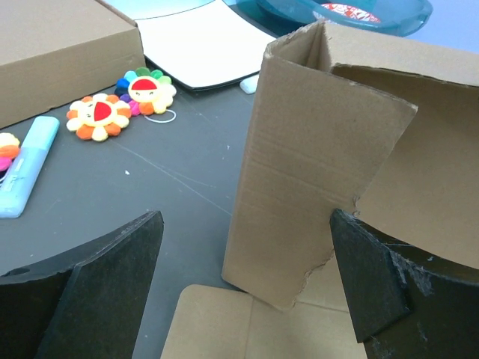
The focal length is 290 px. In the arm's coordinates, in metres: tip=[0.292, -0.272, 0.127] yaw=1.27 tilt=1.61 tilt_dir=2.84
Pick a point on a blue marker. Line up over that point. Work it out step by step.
Blue marker: pixel (17, 185)
Where the gripper would land: (229, 296)
Gap right in the image ~ -0.193 m
Gap up in the image ~ 0.082 m
Image right, in the arm's axes = (cos(yaw), sin(yaw)) = (cos(1.27), sin(1.27)) = (0.296, 0.955)
Image up, in the arm's axes = (-sin(yaw), cos(yaw)) = (-0.955, 0.296)
Move = gap right * image right + gap up * image up = -0.193 * (0.296, 0.955) + 0.082 * (-0.955, 0.296) = (-0.135, -0.160) m
Target = tip + move = (0.292, -0.272) + (-0.135, -0.160) = (0.157, -0.432) m
Length of the move = sqrt((-0.135)**2 + (-0.160)**2) = 0.209 m
Lined up to begin with (within 0.02 m)? 0.209 >= 0.02, so no
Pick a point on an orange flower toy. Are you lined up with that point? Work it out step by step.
Orange flower toy: pixel (97, 117)
Where the gripper would land: (229, 296)
Gap right in the image ~ -0.153 m
Gap up in the image ~ 0.175 m
Image right, in the arm's axes = (cos(yaw), sin(yaw)) = (cos(1.27), sin(1.27)) = (0.296, 0.955)
Image up, in the arm's axes = (-sin(yaw), cos(yaw)) = (-0.955, 0.296)
Move = gap right * image right + gap up * image up = -0.153 * (0.296, 0.955) + 0.175 * (-0.955, 0.296) = (-0.212, -0.094) m
Target = tip + move = (0.292, -0.272) + (-0.212, -0.094) = (0.080, -0.366) m
Length of the move = sqrt((-0.212)**2 + (-0.094)**2) = 0.232 m
Lined up (within 0.02 m)? 0.232 >= 0.02, so no
